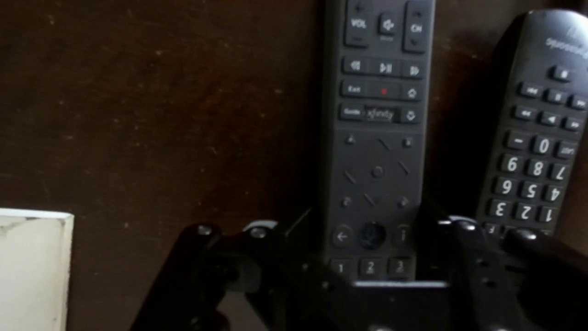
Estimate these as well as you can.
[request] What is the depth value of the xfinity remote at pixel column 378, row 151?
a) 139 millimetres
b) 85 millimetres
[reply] a
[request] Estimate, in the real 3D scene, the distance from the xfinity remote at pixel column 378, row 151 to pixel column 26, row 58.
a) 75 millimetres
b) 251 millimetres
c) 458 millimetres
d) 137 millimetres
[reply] d
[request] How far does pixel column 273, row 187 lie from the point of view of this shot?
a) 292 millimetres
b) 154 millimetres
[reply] b
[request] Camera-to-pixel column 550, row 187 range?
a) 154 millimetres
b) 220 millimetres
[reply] a
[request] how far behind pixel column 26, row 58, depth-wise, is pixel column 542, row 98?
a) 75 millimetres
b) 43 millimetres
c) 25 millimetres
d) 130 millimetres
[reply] c
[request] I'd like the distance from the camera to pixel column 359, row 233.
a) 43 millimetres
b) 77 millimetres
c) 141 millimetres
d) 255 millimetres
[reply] c
